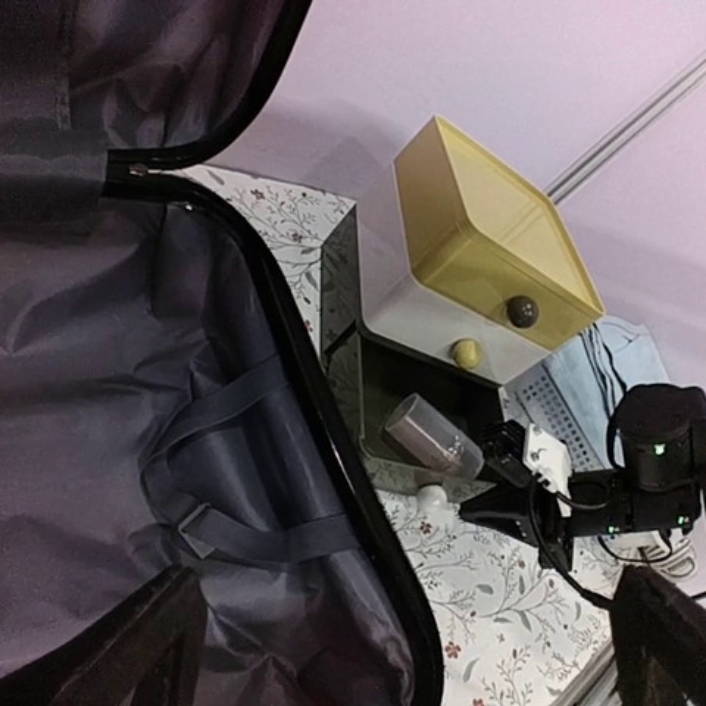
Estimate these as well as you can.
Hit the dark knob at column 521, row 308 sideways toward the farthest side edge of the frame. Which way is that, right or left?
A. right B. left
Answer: B.
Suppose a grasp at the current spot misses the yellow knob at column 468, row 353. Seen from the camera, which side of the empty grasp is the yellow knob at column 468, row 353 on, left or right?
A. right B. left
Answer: A.
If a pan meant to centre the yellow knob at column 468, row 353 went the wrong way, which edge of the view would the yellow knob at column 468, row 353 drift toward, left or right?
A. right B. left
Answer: A.
